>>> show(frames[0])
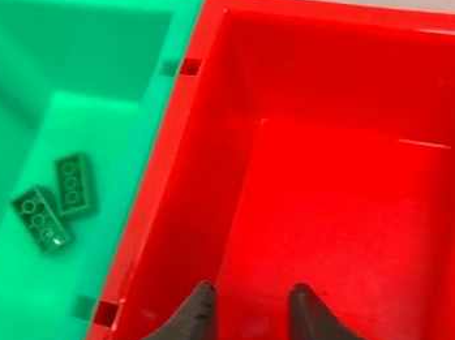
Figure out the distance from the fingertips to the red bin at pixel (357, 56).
10 centimetres

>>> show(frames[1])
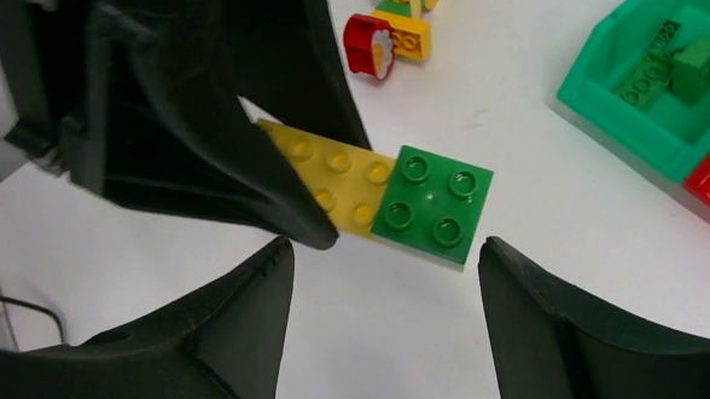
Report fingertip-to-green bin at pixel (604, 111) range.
30 centimetres

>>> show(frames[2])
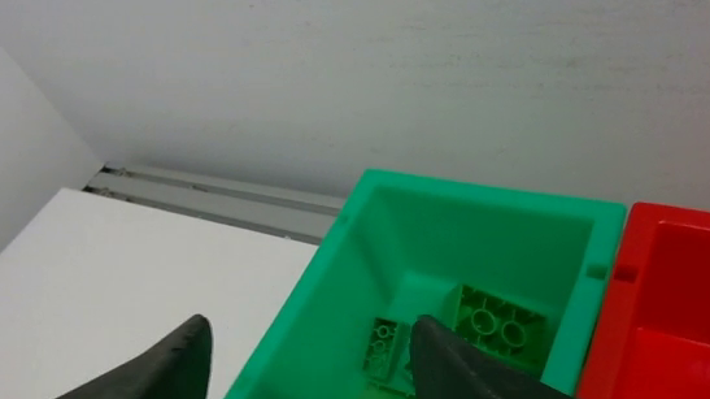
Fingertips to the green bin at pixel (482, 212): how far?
12 centimetres

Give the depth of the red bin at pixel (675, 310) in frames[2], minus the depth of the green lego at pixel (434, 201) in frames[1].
6 centimetres

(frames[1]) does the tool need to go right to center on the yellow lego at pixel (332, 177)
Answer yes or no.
no

